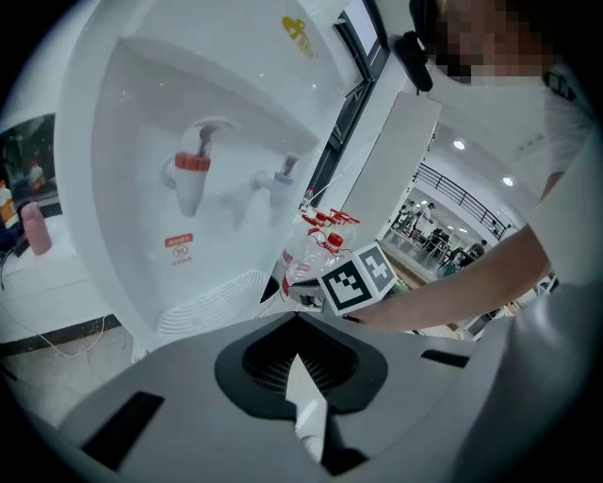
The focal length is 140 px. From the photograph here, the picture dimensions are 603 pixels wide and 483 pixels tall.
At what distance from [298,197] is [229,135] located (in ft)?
0.491

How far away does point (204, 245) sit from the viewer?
172 mm

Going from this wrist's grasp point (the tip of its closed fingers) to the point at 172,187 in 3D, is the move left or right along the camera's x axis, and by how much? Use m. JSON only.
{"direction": "left", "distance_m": 0.126}

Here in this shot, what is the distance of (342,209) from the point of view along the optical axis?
1.347 metres

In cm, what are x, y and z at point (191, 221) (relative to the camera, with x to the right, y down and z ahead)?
(-12.3, -2.4, 13.9)

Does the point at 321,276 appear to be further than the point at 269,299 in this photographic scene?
No

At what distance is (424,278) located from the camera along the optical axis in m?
1.742

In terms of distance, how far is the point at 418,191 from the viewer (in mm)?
4826

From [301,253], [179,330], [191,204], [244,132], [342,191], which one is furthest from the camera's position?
[342,191]

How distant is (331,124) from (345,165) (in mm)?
1281

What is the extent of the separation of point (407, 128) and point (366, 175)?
60.1cm

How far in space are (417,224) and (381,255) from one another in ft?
22.373

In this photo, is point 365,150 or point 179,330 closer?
point 179,330

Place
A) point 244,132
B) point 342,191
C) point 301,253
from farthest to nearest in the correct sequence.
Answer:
point 342,191 → point 301,253 → point 244,132

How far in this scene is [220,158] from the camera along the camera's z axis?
0.126 meters

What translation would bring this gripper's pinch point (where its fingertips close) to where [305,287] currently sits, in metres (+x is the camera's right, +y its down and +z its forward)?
(0.003, 0.029, 0.142)

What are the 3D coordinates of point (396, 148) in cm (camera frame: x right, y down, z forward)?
(84.8, -82.5, 98.6)

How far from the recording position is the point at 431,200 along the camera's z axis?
4.591m

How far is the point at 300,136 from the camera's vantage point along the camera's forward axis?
164 mm

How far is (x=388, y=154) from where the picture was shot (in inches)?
40.62

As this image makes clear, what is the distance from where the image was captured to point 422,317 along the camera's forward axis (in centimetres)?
14.3

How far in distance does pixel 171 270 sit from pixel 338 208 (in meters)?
1.387

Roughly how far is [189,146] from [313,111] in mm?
148

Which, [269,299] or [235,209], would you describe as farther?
[269,299]

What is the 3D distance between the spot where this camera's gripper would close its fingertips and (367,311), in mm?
131

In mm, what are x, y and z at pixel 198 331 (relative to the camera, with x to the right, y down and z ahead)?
(-150, 133, 164)

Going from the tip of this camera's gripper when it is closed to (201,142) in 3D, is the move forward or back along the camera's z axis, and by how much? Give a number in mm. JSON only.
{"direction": "back", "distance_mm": 42}
